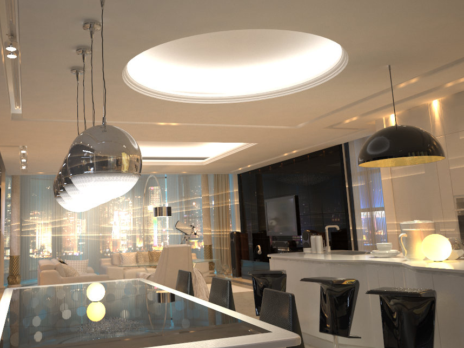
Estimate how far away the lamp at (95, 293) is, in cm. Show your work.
Edge pixels: (95, 282), (95, 302)
True size ~ 13.7 cm
Apparent size = 302 - 282 = 20 px
Focal length ~ 480 px
Distance from the camera = focal length * true size / apparent size = 480 * 13.7 / 20 = 328.8 cm
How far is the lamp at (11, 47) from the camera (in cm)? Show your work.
Edge pixels: (10, 36), (12, 58)
True size ~ 18.3 cm
Apparent size = sqrt((12 - 10)**2 + (58 - 36)**2) = 22 px
Distance from the camera = focal length * true size / apparent size = 480 * 18.3 / 22 = 399.3 cm
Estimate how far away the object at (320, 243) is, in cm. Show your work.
Edge pixels: (318, 234), (320, 253)
True size ~ 21.4 cm
Apparent size = sqrt((320 - 318)**2 + (253 - 234)**2) = 19 px
Distance from the camera = focal length * true size / apparent size = 480 * 21.4 / 19 = 540.6 cm
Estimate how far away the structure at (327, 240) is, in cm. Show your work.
Edge pixels: (328, 225), (329, 253)
True size ~ 30.6 cm
Apparent size = sqrt((329 - 328)**2 + (253 - 225)**2) = 28 px
Distance from the camera = focal length * true size / apparent size = 480 * 30.6 / 28 = 524.6 cm
